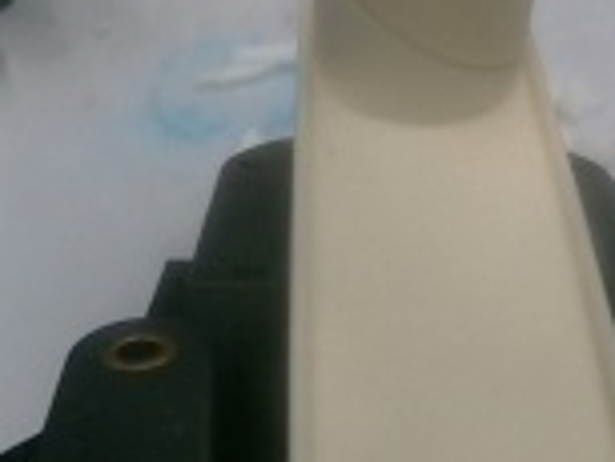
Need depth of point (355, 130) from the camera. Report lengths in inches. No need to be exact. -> 4 in
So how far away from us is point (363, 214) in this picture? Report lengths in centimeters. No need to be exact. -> 9 cm
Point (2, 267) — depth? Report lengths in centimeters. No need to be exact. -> 23 cm
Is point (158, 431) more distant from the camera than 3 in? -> Nope
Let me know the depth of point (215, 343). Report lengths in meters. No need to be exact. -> 0.08 m
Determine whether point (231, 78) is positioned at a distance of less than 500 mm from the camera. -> Yep
